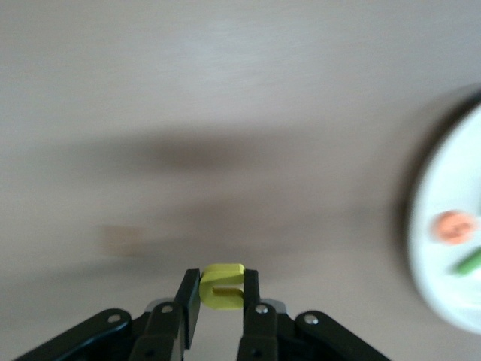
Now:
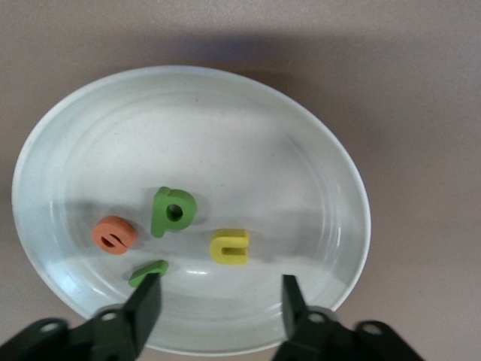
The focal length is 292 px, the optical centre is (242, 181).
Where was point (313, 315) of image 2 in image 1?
on the gripper
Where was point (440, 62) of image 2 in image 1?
out of view
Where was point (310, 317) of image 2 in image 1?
on the gripper
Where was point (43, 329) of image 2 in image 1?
on the gripper
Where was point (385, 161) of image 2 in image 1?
out of view
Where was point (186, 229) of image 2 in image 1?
out of view
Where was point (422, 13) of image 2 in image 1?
out of view
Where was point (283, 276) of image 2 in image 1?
on the gripper
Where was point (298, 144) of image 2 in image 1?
out of view
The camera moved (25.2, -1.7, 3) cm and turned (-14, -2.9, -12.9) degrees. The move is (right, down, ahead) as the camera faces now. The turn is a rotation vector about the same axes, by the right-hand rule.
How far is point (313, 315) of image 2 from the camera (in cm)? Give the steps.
In image 1: it moves with the camera, so can't triangulate
Depth by eye ≈ 11.2 cm
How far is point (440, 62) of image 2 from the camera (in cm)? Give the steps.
In image 1: out of view, so can't triangulate
Depth by eye ≈ 13.9 cm
